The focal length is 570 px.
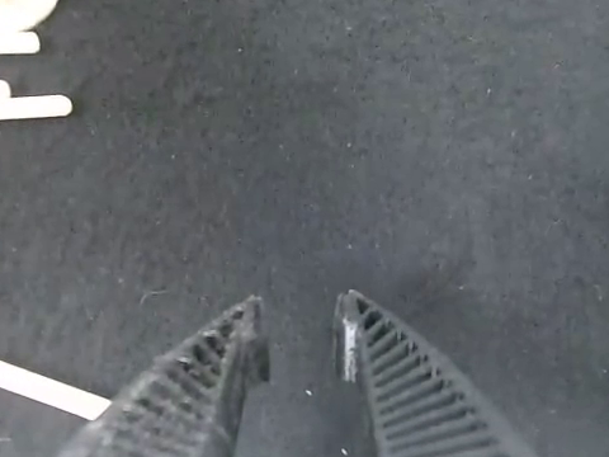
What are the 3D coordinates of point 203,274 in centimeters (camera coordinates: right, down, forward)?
(-2.8, 1.3, 16.1)

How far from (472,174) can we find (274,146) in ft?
0.198

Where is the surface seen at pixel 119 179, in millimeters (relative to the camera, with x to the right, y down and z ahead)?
(-53, -14, 166)

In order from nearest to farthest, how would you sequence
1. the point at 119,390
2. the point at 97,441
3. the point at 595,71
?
the point at 97,441 < the point at 119,390 < the point at 595,71

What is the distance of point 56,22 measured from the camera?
0.178 meters

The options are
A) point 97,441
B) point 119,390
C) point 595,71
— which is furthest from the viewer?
point 595,71

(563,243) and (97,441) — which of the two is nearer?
(97,441)

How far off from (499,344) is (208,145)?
3.99 inches

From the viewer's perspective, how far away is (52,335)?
154 millimetres

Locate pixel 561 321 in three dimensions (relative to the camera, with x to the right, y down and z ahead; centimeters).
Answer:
(7.4, 2.7, 16.4)

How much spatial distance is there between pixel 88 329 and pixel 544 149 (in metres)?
0.144

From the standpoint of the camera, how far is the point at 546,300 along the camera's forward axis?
0.166m

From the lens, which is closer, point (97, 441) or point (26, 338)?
point (97, 441)

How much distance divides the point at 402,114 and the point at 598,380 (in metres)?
0.095

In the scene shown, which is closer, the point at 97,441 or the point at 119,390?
the point at 97,441

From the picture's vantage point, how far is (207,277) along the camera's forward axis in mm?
161

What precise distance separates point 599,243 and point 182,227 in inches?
4.84

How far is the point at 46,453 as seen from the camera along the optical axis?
0.147 m

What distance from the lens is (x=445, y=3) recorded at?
190mm

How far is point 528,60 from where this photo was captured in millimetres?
186

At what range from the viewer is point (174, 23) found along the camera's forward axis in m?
0.181

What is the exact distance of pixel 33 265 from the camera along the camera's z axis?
0.519 ft

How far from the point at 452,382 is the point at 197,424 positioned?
4.4 centimetres
